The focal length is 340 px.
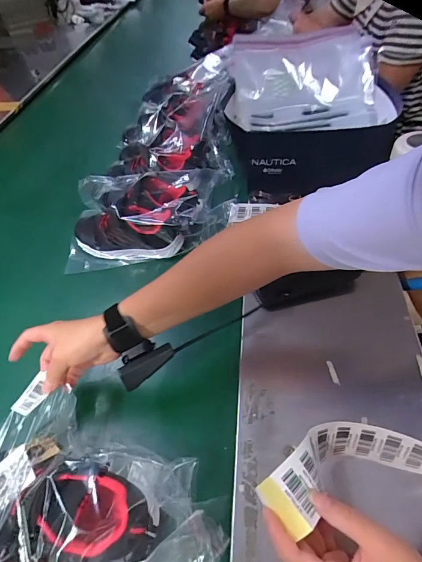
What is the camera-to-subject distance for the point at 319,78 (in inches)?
28.46

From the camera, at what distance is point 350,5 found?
3.076ft

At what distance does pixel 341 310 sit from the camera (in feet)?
1.796

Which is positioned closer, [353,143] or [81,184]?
[353,143]

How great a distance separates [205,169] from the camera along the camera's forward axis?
70.6 centimetres

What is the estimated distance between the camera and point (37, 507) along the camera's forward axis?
1.077 ft

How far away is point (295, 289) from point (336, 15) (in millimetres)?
889

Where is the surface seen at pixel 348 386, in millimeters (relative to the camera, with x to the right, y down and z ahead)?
(232, 177, 574)

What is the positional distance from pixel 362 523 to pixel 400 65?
2.672 ft

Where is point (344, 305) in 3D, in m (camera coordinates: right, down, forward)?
(0.213, 0.040, 0.544)

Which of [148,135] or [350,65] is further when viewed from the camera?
[148,135]

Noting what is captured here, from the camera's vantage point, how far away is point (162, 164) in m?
0.712

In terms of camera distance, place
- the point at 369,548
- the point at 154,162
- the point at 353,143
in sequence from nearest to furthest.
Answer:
the point at 369,548 < the point at 353,143 < the point at 154,162

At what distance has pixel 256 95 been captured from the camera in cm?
73.5

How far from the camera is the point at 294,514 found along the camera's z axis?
0.295m

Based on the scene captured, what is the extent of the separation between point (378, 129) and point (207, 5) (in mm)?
822

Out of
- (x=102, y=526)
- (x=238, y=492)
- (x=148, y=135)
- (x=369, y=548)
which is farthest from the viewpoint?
(x=148, y=135)

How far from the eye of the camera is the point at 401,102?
778mm

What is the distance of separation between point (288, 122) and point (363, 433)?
0.633 m

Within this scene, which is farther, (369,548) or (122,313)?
(122,313)

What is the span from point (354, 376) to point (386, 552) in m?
0.321

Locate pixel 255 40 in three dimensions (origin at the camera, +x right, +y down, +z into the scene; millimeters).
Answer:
(93, -508, 721)

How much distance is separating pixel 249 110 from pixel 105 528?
755mm
